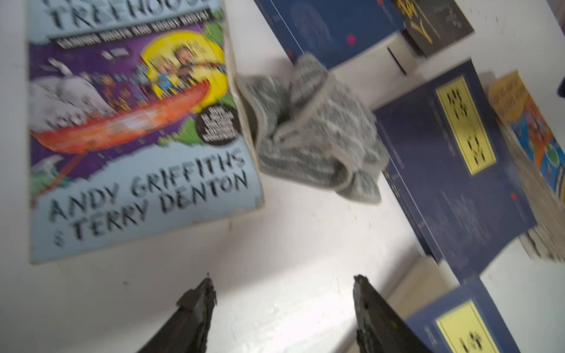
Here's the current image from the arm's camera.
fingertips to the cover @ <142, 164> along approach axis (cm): 5.3
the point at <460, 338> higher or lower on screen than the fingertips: lower
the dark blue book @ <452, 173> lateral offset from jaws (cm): right 18.2
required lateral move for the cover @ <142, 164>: left
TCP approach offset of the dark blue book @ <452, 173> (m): 0.125
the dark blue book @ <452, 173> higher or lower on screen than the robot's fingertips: higher
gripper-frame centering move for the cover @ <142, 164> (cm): left 8.9, then up 3.6
